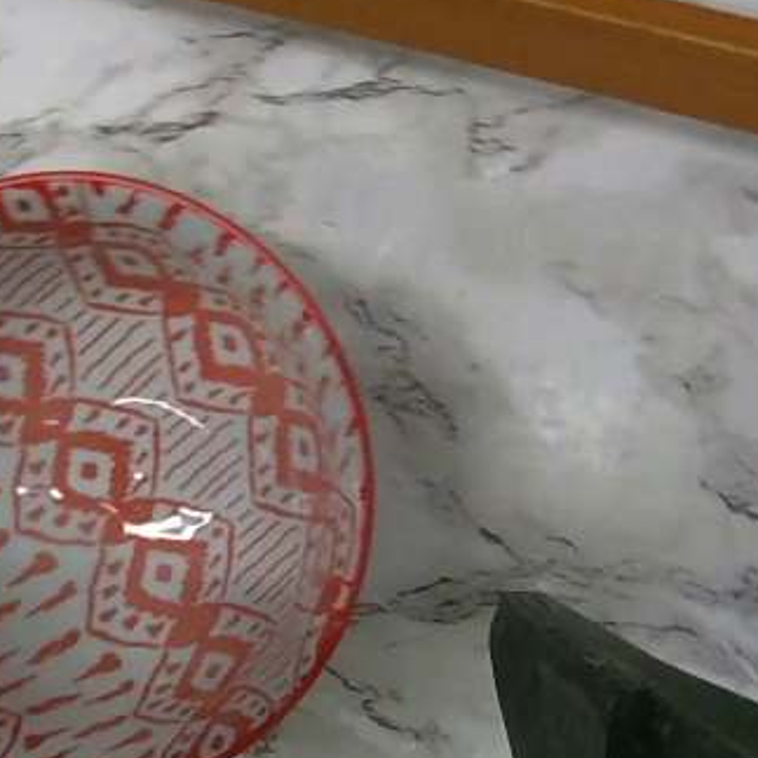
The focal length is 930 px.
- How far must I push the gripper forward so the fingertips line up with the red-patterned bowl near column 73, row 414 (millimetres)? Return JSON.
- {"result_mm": 74}
